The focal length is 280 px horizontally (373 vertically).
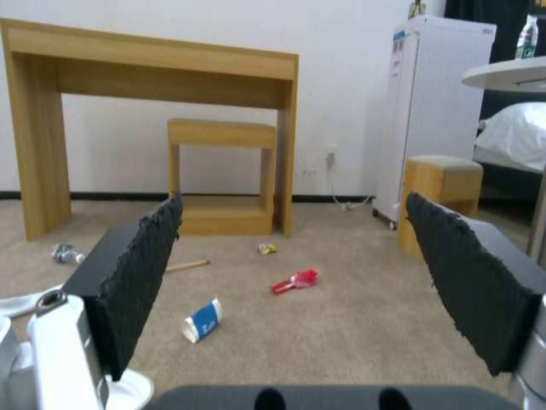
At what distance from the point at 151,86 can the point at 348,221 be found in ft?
4.918

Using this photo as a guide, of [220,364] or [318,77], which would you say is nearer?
[220,364]

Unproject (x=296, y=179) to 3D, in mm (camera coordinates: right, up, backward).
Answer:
(193, 168, -2283)

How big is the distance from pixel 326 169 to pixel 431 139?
80.7 centimetres

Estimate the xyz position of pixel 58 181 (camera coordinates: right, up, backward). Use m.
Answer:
(-1.277, 0.110, -1.598)

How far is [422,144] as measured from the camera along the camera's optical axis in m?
1.794

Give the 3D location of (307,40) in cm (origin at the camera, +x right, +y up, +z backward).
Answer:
(26.9, 97.3, -211.5)

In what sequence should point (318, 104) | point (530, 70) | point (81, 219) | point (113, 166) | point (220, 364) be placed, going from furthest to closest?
point (318, 104), point (113, 166), point (81, 219), point (530, 70), point (220, 364)

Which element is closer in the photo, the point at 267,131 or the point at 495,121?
the point at 267,131

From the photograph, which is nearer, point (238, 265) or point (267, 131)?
point (238, 265)

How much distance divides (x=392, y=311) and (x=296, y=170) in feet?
4.359

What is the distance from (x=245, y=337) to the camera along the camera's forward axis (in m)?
0.899

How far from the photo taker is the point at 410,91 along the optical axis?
1.717 meters

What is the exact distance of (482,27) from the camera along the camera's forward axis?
5.593ft

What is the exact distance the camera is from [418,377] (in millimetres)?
811

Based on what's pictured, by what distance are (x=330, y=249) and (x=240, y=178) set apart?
0.924 m

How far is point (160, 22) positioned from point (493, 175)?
9.959 ft

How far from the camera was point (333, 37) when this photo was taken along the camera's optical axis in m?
2.150

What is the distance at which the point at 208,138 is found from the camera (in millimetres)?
1499

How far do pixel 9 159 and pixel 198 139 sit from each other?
141.1 centimetres

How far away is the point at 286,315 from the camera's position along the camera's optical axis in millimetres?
1017

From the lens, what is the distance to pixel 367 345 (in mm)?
913

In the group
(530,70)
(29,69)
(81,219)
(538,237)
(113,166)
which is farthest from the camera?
(113,166)
